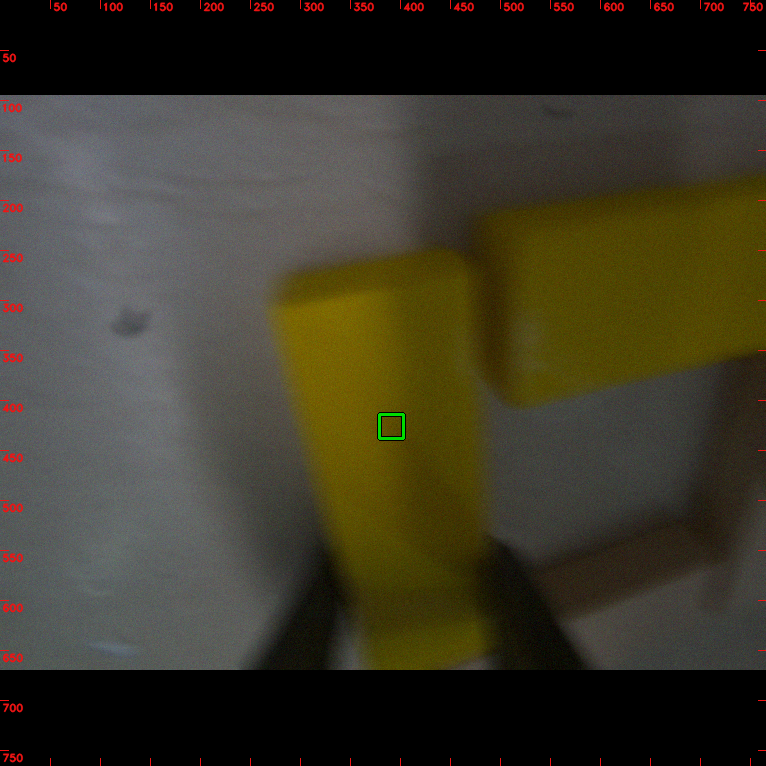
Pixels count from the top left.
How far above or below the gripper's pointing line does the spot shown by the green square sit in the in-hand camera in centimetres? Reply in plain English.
In the gripper frame, the vertical correction needed to align with the spot shown by the green square is 4.7 centimetres up.
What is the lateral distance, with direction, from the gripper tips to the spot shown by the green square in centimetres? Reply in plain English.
The lateral move that lines the hand up with the spot shown by the green square is 0.5 centimetres to the left.
